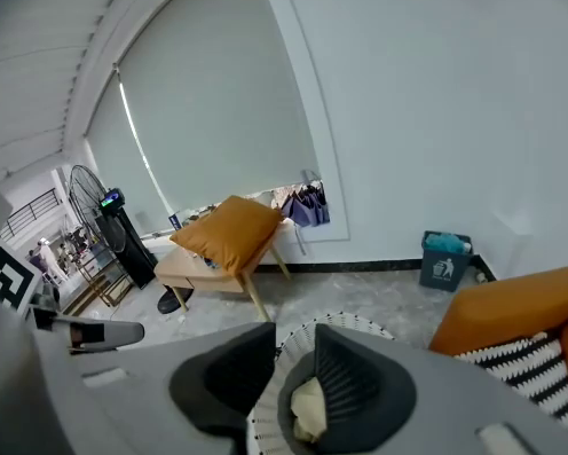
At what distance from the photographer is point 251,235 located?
0.780m

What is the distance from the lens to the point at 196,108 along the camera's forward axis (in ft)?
3.195

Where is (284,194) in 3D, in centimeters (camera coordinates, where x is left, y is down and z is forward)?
(-0.3, -20.2, 104.4)

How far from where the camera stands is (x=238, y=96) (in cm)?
85.9

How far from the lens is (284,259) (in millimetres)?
1146

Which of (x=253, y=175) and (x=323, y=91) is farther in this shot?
(x=253, y=175)

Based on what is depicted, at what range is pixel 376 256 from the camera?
0.902m

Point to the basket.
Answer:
(344, 318)

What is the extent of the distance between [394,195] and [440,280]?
19.56 inches

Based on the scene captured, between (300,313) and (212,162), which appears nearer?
(300,313)

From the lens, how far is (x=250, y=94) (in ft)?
2.738

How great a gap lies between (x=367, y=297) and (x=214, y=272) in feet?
2.588

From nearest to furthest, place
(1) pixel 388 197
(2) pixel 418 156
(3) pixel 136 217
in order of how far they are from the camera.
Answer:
(2) pixel 418 156, (1) pixel 388 197, (3) pixel 136 217

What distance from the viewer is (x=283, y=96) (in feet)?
2.577

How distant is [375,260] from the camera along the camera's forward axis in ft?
3.006

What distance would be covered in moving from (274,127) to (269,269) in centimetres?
94.2

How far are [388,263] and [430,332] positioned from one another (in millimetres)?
439

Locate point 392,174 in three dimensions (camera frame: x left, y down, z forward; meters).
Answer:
(-0.472, -0.240, 0.669)

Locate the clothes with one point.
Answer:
(307, 407)
